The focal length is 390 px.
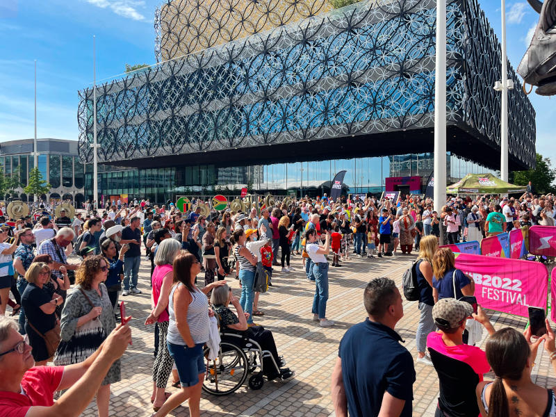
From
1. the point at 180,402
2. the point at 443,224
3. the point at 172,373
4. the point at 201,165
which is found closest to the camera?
the point at 180,402

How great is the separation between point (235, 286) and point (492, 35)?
41.5 m

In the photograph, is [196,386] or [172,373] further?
[172,373]

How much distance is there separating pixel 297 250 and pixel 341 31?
25042 millimetres

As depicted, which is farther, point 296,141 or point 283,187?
point 283,187

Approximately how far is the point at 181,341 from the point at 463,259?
6.58 metres

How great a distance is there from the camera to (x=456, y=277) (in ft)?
17.5

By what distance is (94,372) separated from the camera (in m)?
2.14

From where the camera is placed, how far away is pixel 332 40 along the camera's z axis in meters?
36.0

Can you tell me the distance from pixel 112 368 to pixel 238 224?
21.1 feet

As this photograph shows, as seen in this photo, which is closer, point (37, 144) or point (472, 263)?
point (472, 263)

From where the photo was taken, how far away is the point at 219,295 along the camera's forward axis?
17.1 feet

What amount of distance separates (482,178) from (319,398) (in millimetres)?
17480

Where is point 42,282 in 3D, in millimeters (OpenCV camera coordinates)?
(-2852, 895, 4750)

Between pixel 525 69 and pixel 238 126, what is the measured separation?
40.2 meters

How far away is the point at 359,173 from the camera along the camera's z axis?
4500 centimetres

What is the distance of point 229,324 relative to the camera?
5.21 meters

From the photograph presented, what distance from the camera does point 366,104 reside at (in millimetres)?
34438

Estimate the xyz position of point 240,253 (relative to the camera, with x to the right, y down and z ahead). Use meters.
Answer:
(-0.72, 0.87, 7.62)

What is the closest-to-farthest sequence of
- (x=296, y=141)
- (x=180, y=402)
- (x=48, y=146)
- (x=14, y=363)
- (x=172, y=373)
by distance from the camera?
(x=14, y=363), (x=180, y=402), (x=172, y=373), (x=296, y=141), (x=48, y=146)

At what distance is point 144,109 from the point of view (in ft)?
166

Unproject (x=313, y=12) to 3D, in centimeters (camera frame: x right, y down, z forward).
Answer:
(435, -2387, 4778)

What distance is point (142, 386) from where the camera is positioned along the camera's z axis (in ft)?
18.0
